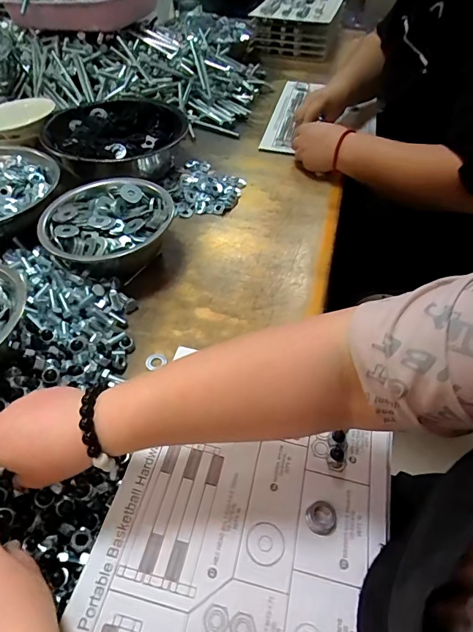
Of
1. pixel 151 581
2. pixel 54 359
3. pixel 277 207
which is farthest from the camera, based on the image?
pixel 277 207

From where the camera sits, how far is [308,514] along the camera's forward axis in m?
0.346

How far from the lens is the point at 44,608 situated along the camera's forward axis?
0.259m

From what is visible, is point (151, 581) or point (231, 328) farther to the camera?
point (231, 328)

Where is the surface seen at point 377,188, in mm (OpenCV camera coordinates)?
(242, -220, 716)

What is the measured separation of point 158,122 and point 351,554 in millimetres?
722

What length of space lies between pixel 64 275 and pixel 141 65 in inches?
22.98

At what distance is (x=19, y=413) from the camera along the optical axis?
317 mm

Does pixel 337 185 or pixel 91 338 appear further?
pixel 337 185

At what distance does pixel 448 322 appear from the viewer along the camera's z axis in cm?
23.3

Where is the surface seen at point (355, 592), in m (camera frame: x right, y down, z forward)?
(0.090, 0.208, 0.314)

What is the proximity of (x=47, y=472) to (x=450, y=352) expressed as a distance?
273 millimetres

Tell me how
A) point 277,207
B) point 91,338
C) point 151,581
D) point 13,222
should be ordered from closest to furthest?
point 151,581, point 91,338, point 13,222, point 277,207

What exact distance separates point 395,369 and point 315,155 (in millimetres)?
576

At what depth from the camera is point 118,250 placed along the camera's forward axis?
1.685 ft

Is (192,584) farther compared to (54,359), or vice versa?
(54,359)

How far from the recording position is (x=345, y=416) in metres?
0.283

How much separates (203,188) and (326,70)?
29.82 inches

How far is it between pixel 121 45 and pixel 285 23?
1.914 feet

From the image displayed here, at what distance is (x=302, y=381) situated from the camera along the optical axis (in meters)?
0.275

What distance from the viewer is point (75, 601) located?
0.298m

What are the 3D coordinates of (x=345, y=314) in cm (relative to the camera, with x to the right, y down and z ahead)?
(7.6, -0.1, 28.9)

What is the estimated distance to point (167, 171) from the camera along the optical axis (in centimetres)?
74.8
